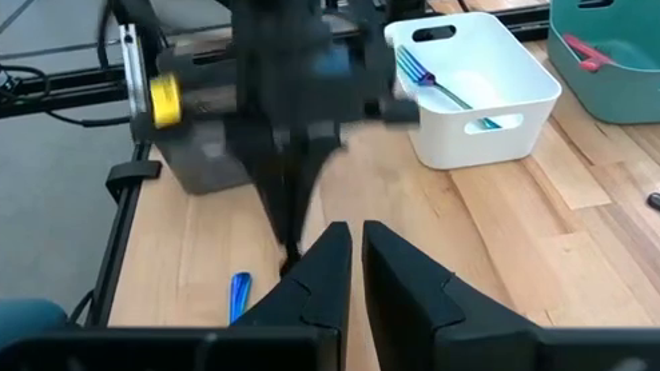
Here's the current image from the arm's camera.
Straight-line distance, gripper fingertips to the handle at pixel (659, 200)? Tell me briefly.
Measured from the fingertips, the handle at pixel (659, 200) is 0.423 meters away.

